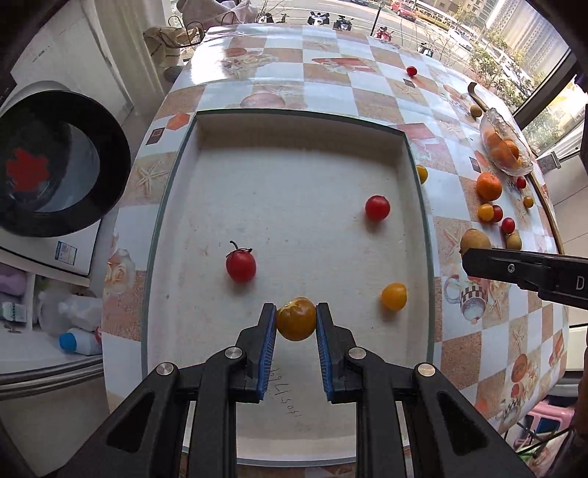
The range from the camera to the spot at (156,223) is 0.145 metres.
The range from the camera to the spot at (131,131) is 0.852 metres.
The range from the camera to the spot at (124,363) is 0.142 metres.
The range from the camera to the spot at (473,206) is 0.214 metres.
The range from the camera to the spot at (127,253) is 0.168 metres.
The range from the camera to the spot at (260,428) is 0.139 metres.
